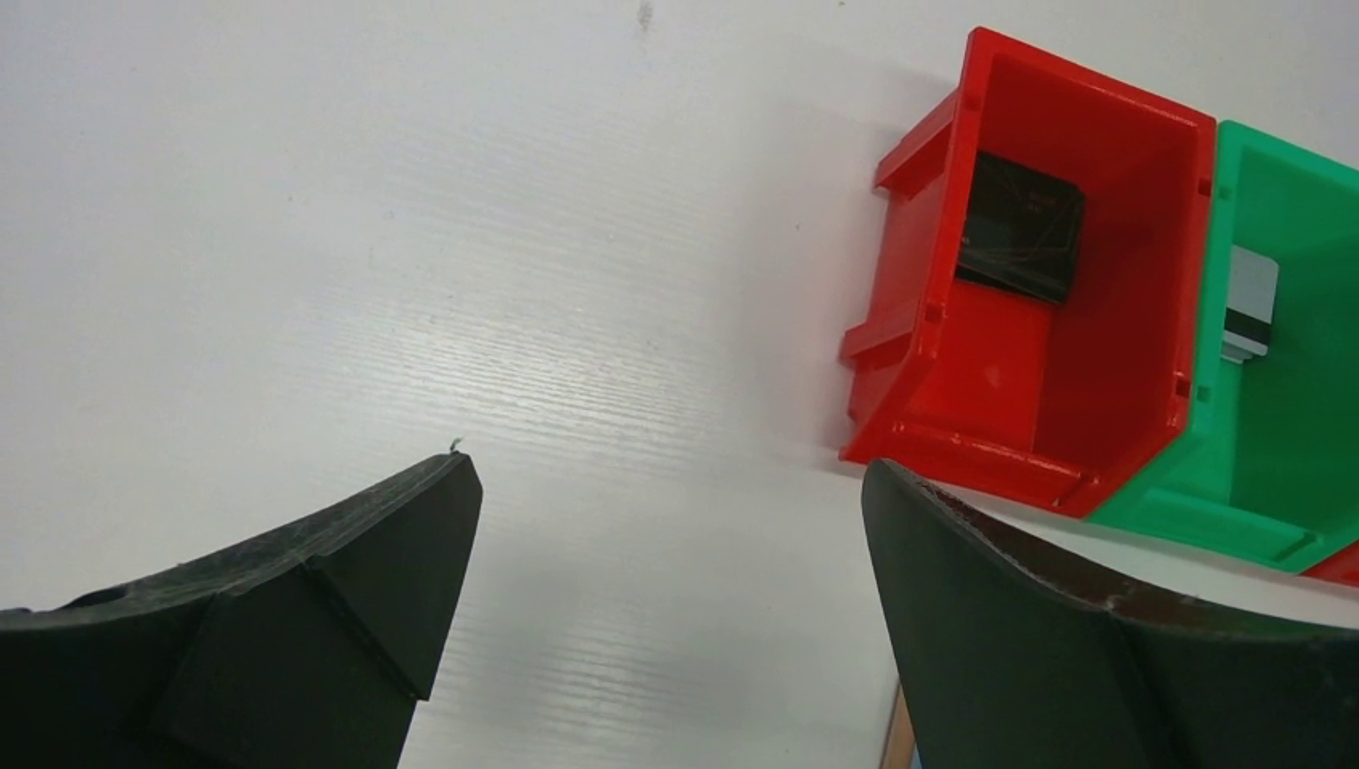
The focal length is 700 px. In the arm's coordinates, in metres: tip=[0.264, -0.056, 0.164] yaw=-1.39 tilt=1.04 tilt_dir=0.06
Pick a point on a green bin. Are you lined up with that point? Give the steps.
Green bin: at (1247, 489)
Spot straight below the gripper: (611, 480)
Error right in the picture ≈ 0.330 m
Error up in the picture ≈ -0.003 m
Picture right, in the arm's axes = (cos(yaw), sin(yaw)) = (cos(-1.39), sin(-1.39)) = (0.180, -0.984)
Picture up, in the arm's axes = (-sin(yaw), cos(yaw)) = (0.984, 0.180)
Move = error right × picture right + error up × picture up = 0.330 × (0.180, -0.984) + (-0.003) × (0.984, 0.180) = (0.056, -0.325) m
Goal = tip + move = (0.264, -0.056) + (0.056, -0.325) = (0.320, -0.381) m
Length of the move = √(0.056² + (-0.325)²) = 0.330 m
Lined up (within 0.02 m)? 0.330 ≥ 0.02, so no
